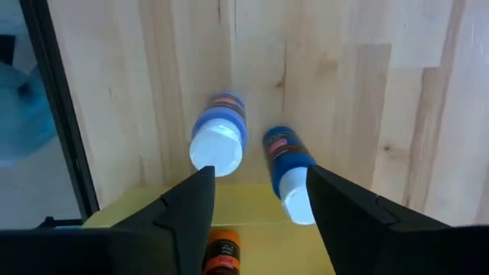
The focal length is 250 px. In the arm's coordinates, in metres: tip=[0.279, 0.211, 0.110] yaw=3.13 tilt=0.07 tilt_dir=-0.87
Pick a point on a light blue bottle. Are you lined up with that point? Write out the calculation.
Light blue bottle: pixel (218, 137)
Spot straight below the gripper: (261, 115)
Error right in the image ≈ -0.024 m
Error up in the image ≈ 0.012 m (measured in the arm's xy plane; from this camera angle, the point appears below the landing spot)
Image right, in the arm's axes = (cos(yaw), sin(yaw)) = (cos(3.13), sin(3.13)) = (-1.000, 0.012)
Image up, in the arm's axes = (-sin(yaw), cos(yaw)) = (-0.012, -1.000)
Move = error right × image right + error up × image up = -0.024 × (-1.000, 0.012) + 0.012 × (-0.012, -1.000) = (0.024, -0.012) m
Target = tip + move = (0.279, 0.211) + (0.024, -0.012) = (0.303, 0.199) m
Distance to move = √(0.024² + (-0.012)²) = 0.027 m
Lined up (within 0.02 m)? 0.027 ≥ 0.02, so no
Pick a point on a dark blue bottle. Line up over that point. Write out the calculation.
Dark blue bottle: pixel (289, 172)
Spot straight below the gripper: (261, 115)
Error right in the image ≈ 0.015 m
Error up in the image ≈ -0.016 m
Image right, in the arm's axes = (cos(yaw), sin(yaw)) = (cos(3.13), sin(3.13)) = (-1.000, 0.012)
Image up, in the arm's axes = (-sin(yaw), cos(yaw)) = (-0.012, -1.000)
Move = error right × image right + error up × image up = 0.015 × (-1.000, 0.012) + (-0.016) × (-0.012, -1.000) = (-0.015, 0.016) m
Target = tip + move = (0.279, 0.211) + (-0.015, 0.016) = (0.264, 0.227) m
Distance to move = √((-0.015)² + 0.016²) = 0.022 m
Already lined up (within 0.02 m)? 0.022 ≥ 0.02, so no
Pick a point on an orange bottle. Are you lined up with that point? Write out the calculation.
Orange bottle: pixel (221, 252)
Spot straight below the gripper: (261, 115)
Error right in the image ≈ -0.036 m
Error up in the image ≈ -0.127 m
Image right, in the arm's axes = (cos(yaw), sin(yaw)) = (cos(3.13), sin(3.13)) = (-1.000, 0.012)
Image up, in the arm's axes = (-sin(yaw), cos(yaw)) = (-0.012, -1.000)
Move = error right × image right + error up × image up = -0.036 × (-1.000, 0.012) + (-0.127) × (-0.012, -1.000) = (0.038, 0.127) m
Target = tip + move = (0.279, 0.211) + (0.038, 0.127) = (0.317, 0.338) m
Distance to move = √(0.038² + 0.127²) = 0.133 m
Lined up (within 0.02 m)? 0.133 ≥ 0.02, so no
